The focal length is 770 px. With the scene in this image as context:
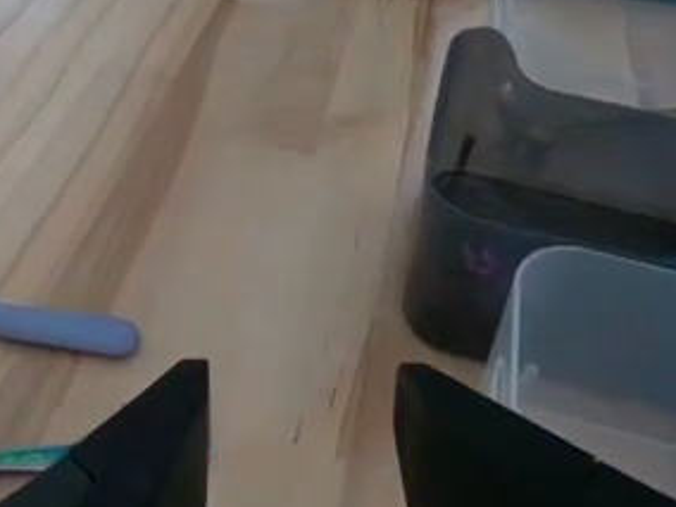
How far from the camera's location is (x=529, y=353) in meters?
0.312

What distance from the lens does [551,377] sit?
32.4 cm

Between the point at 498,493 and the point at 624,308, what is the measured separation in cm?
23.0

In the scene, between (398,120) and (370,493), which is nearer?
(370,493)

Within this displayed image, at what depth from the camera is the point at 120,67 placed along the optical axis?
45.6 cm

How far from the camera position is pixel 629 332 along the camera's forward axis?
299 mm

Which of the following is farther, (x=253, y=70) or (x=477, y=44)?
(x=253, y=70)

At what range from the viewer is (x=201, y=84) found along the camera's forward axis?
1.495 feet

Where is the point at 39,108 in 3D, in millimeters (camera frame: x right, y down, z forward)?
(-168, -82, 417)

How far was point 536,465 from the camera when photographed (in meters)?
0.076

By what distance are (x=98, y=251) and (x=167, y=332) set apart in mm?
58

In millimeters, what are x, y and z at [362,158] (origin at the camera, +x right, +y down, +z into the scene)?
(12, -52, 428)

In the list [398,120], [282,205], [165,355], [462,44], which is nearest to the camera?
[165,355]

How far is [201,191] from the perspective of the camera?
39.0cm

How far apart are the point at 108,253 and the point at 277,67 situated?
185 millimetres

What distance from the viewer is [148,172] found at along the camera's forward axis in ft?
1.294

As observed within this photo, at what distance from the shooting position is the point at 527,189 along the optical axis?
424 millimetres

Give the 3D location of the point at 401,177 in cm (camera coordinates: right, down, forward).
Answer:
(3.2, -4.1, 42.2)

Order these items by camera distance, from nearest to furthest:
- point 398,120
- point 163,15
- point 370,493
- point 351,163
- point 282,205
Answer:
point 370,493
point 282,205
point 351,163
point 398,120
point 163,15

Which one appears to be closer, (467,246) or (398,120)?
(467,246)

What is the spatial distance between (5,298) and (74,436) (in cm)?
7.8

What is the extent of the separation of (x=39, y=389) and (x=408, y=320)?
0.161m

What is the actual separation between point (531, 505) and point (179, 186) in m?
0.340
